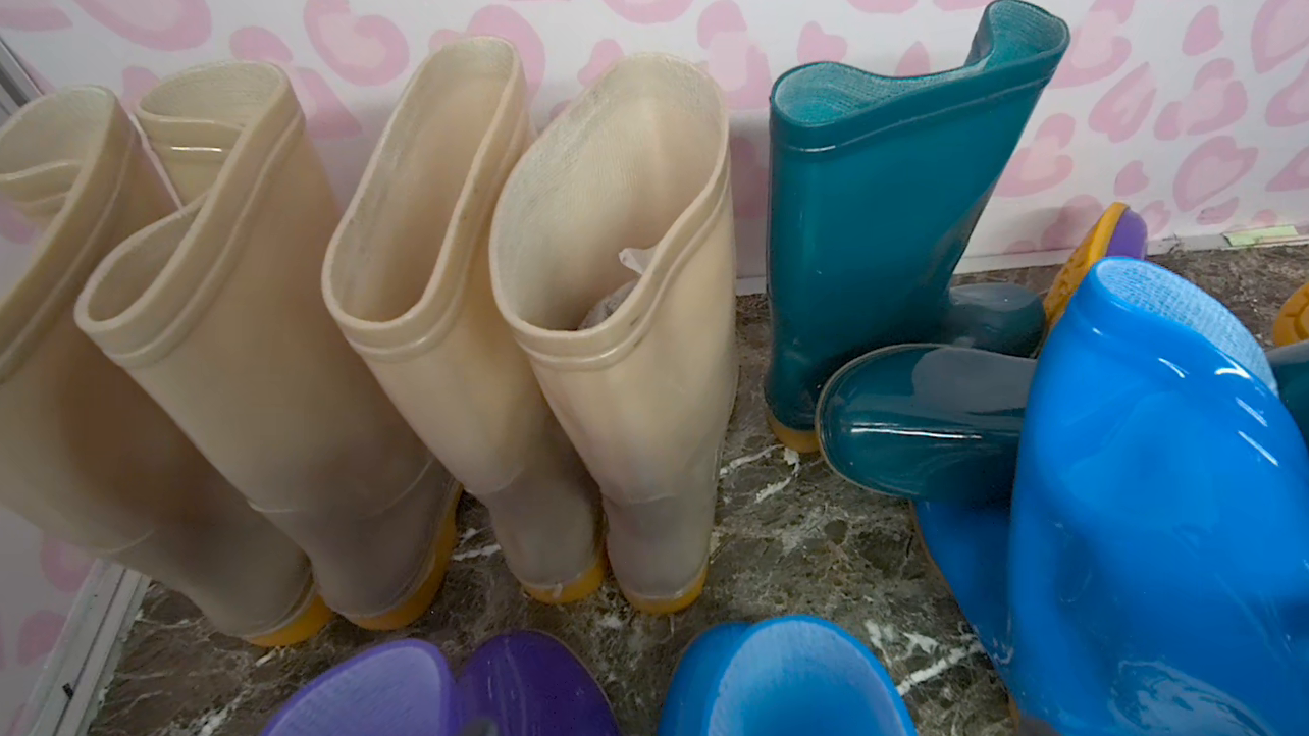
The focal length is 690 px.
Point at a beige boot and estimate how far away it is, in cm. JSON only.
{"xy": [621, 191], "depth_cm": 32.8}
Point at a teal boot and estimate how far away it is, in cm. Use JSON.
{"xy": [892, 152], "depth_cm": 31.3}
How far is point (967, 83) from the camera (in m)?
0.307
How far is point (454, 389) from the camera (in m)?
0.244
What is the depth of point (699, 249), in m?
0.254
